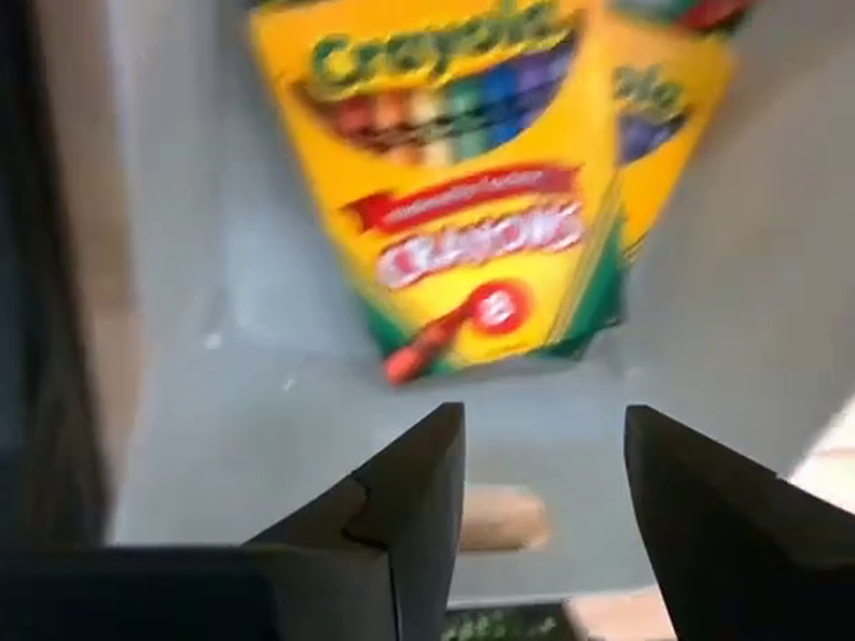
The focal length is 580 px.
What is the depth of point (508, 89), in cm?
12.6
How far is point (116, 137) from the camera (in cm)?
12.8
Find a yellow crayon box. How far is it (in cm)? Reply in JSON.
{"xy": [442, 95], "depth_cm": 12.3}
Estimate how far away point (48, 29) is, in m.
0.114
